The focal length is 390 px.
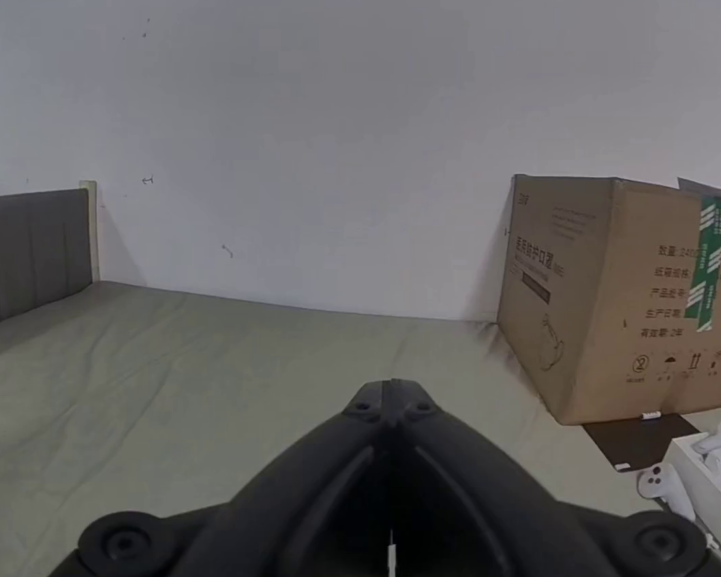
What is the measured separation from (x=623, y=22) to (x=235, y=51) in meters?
1.381

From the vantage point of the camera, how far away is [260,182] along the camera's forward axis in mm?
1199

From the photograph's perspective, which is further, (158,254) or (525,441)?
(158,254)

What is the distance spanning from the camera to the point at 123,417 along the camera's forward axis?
1.999 feet

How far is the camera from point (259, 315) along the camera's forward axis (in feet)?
3.887

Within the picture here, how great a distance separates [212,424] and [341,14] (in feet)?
3.918

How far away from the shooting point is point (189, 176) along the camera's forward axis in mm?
1211

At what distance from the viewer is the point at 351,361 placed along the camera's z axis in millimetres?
943

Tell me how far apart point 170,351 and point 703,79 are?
6.587ft

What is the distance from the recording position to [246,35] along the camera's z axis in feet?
3.493

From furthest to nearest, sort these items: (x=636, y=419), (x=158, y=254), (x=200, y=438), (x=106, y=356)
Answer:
1. (x=158, y=254)
2. (x=106, y=356)
3. (x=636, y=419)
4. (x=200, y=438)

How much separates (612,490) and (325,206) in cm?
106.3

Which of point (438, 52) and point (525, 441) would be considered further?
point (438, 52)

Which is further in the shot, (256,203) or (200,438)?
(256,203)

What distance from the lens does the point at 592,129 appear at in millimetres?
1055

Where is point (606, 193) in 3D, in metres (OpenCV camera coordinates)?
(0.440, -0.158, 0.586)

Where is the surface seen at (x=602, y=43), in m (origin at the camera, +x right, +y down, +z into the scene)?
(0.827, -0.811, 0.961)

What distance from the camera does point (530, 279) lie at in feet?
3.177

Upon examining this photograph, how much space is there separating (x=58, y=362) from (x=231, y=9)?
3.905 feet

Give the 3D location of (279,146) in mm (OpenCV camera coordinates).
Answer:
(-266, -445, 1162)

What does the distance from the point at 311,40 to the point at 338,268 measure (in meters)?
0.750

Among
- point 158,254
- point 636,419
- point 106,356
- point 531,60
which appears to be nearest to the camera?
point 636,419

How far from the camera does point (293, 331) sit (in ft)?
3.572
